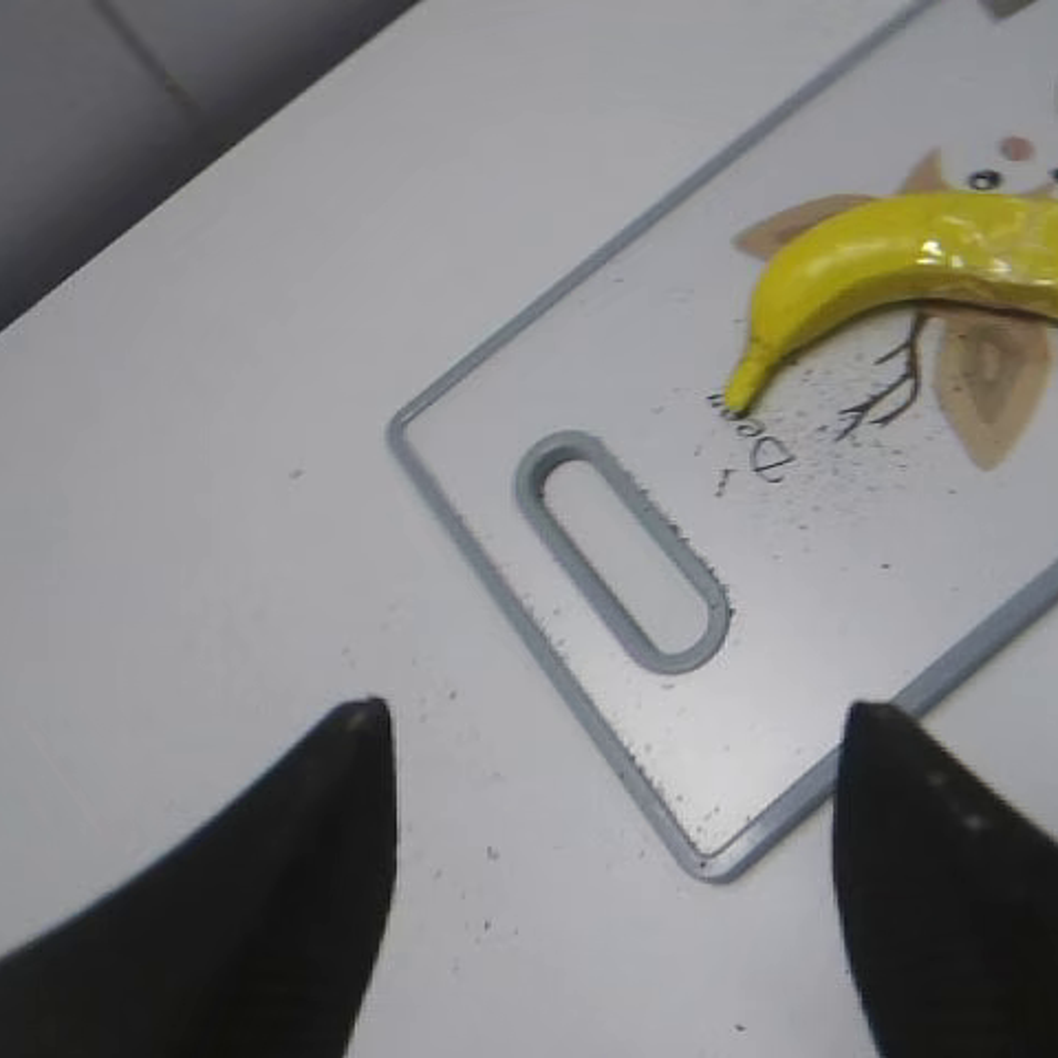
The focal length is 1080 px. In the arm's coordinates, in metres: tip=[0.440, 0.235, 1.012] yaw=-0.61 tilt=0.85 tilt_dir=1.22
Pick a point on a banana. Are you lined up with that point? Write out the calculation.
Banana: at (1008, 265)
Spot straight below the gripper: (827, 949)
Gap right in the picture: about 0.080 m
Gap up in the picture: about 0.210 m
Picture right, in the arm's axes = (cos(yaw), sin(yaw)) = (cos(-0.61), sin(-0.61)) = (0.820, -0.573)
Picture up, in the arm's axes = (-sin(yaw), cos(yaw)) = (0.573, 0.820)
Move = gap right * picture right + gap up * picture up = 0.080 * (0.820, -0.573) + 0.210 * (0.573, 0.820) = (0.186, 0.126) m
Goal = tip + move = (0.440, 0.235) + (0.186, 0.126) = (0.626, 0.361) m
Length of the move = sqrt(0.186^2 + 0.126^2) = 0.225 m
Lined up (within 0.02 m)? 0.225 >= 0.02, so no
